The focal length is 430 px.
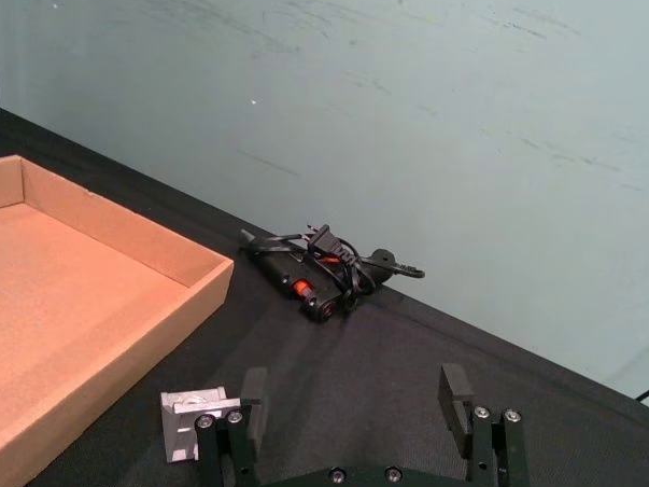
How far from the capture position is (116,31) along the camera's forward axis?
0.732m

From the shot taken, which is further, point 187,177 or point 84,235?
point 187,177

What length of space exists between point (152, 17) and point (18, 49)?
0.319m

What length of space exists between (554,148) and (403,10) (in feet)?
0.954

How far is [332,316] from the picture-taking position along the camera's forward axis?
0.354m

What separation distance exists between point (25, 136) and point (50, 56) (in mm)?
460

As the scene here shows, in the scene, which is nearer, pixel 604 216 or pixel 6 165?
pixel 6 165

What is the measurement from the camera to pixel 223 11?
66.5cm

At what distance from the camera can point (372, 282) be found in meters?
0.361

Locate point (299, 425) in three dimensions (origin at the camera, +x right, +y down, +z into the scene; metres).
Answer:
(-0.015, 0.109, 0.253)

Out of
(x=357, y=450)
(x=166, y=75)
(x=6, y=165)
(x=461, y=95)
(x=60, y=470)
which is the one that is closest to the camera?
(x=60, y=470)

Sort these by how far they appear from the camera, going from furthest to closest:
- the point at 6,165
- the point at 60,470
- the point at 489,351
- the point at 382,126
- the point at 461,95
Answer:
1. the point at 382,126
2. the point at 461,95
3. the point at 489,351
4. the point at 6,165
5. the point at 60,470

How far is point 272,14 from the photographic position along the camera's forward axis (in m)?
0.645

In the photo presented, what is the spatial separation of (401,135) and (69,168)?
17.94 inches

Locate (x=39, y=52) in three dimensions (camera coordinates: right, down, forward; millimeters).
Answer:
(-543, -364, 796)

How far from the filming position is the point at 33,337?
0.796 feet

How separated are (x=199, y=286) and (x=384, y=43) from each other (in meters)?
0.500

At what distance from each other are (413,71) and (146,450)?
584 mm

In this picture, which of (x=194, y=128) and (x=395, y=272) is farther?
(x=194, y=128)

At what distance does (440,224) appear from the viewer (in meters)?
0.698

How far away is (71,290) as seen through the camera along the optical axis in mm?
283

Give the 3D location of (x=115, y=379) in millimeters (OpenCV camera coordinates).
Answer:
(-106, 69, 213)

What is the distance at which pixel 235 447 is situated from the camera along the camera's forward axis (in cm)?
12.8
